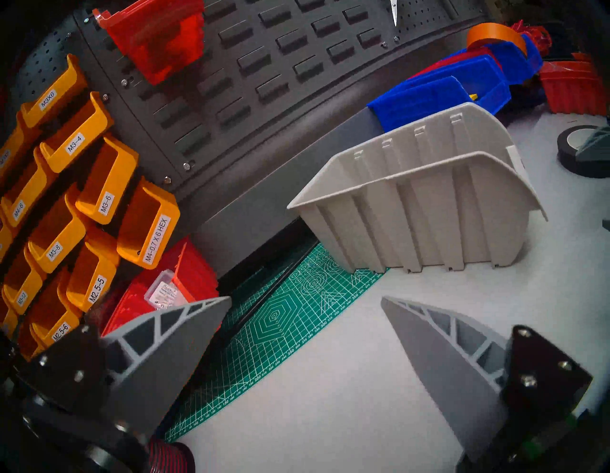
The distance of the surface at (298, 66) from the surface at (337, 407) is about 45.0 centimeters.
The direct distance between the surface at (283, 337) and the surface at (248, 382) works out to 6.7 centimeters.
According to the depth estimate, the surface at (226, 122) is 33.3 centimeters from the camera.
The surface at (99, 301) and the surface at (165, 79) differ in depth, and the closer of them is the surface at (99, 301).
